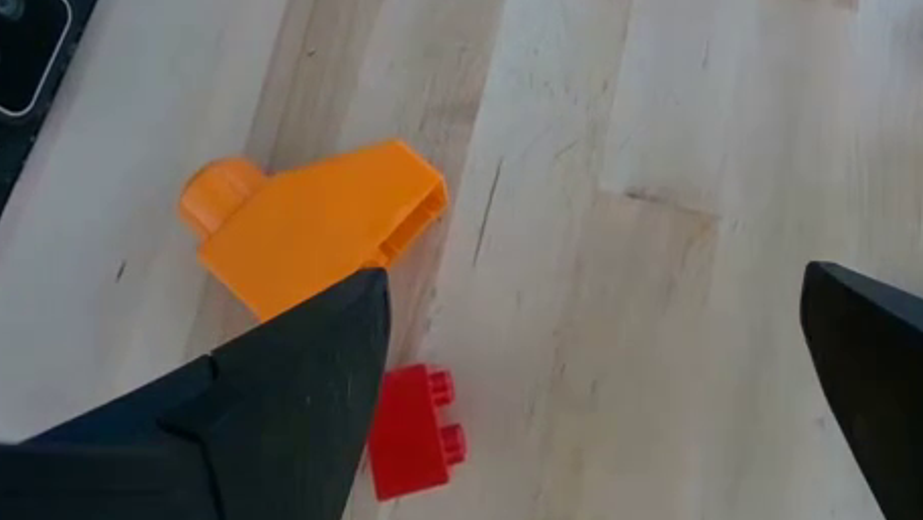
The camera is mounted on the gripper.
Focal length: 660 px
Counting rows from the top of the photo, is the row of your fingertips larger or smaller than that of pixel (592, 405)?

smaller

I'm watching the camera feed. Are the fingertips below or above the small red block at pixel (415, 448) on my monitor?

above

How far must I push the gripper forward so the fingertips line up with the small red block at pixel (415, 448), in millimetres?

44

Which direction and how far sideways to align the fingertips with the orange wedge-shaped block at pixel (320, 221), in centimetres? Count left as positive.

7.6

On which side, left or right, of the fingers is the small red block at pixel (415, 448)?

left

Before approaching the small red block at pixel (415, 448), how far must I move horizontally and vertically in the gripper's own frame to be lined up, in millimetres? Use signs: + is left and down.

46, 69

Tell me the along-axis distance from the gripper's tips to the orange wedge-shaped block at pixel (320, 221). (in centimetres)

7.6

